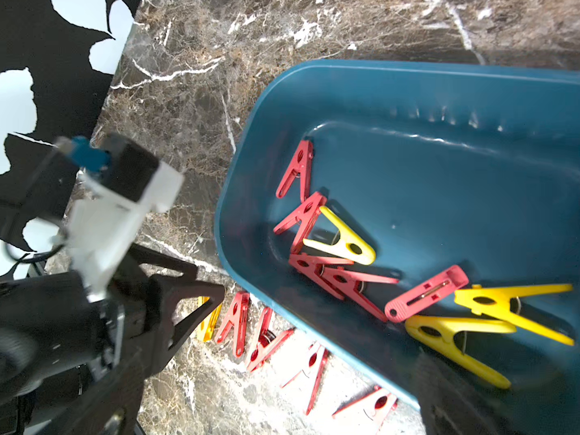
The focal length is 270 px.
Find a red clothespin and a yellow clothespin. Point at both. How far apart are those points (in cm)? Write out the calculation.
Red clothespin: at (440, 286), depth ≈ 17.7 cm
Yellow clothespin: at (435, 330), depth ≈ 18.0 cm
Difference in the image plane ≈ 2.8 cm
Depth difference = 18.0 - 17.7 = 0.3 cm
Straight-line distance = √(difference in the image plane² + depth difference²) = √(2.8² + 0.3²) = 2.8 cm
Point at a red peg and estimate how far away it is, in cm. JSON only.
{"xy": [240, 305], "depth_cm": 26.4}
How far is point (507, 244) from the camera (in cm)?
17.5
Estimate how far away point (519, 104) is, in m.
0.15
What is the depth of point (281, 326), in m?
0.25
